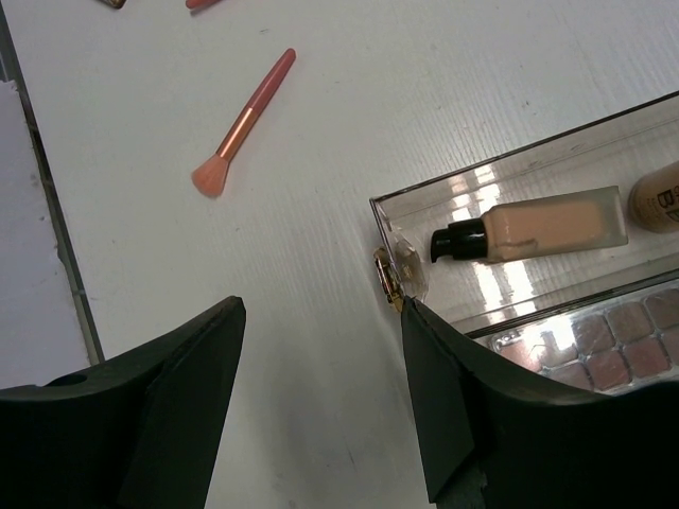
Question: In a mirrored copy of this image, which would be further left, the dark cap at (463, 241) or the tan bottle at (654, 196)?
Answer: the tan bottle

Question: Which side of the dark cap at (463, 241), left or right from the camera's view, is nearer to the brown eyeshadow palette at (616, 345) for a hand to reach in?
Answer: right

